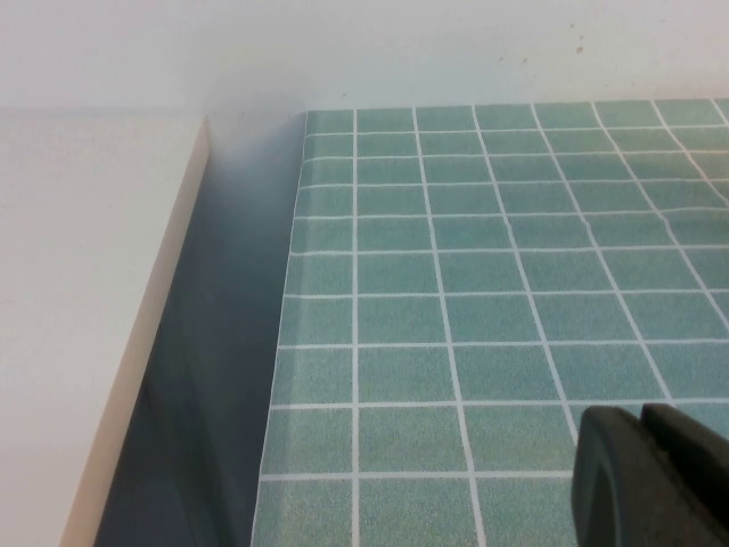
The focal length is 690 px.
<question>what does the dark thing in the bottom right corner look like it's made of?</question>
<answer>it looks like dark plastic or rubber.</answer>
<question>Identify the one closer to the camera: the spot at (514, 259) or the spot at (557, 472).</question>
<answer>I'd say the spot at (557, 472).</answer>
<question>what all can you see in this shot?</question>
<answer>a gridded surface, pale panels and a dark gripper tip</answer>
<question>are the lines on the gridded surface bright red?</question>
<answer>no, the grid lines are white.</answer>
<question>From the camera, how far is the spot at (79, 319)?</question>
<answer>Somewhere near 39.7 cm.</answer>
